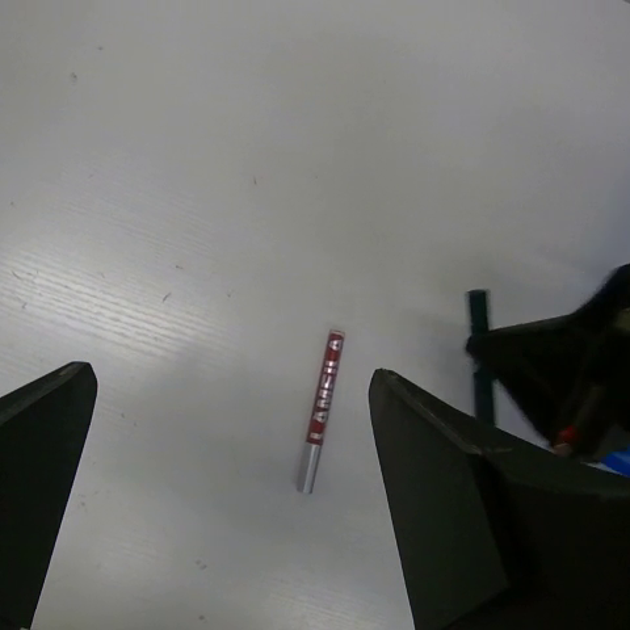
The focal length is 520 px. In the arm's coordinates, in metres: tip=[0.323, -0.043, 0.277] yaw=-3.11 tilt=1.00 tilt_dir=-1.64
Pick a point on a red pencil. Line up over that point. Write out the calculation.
Red pencil: pixel (322, 410)
Spot straight below the gripper: (190, 377)
Gap right in the image ≈ 0.104 m
Gap up in the image ≈ -0.026 m
Image right, in the arm's axes = (cos(yaw), sin(yaw)) = (cos(-3.11), sin(-3.11)) = (-1.000, -0.032)
Image up, in the arm's axes = (-sin(yaw), cos(yaw)) = (0.032, -1.000)
Move = gap right · image right + gap up · image up = 0.104 · (-1.000, -0.032) + (-0.026) · (0.032, -1.000) = (-0.105, 0.023) m
Goal = tip + move = (0.323, -0.043) + (-0.105, 0.023) = (0.218, -0.020) m
Distance to move = √((-0.105)² + 0.023²) = 0.107 m
Lined up before moving (within 0.02 m)? 0.107 ≥ 0.02, so no
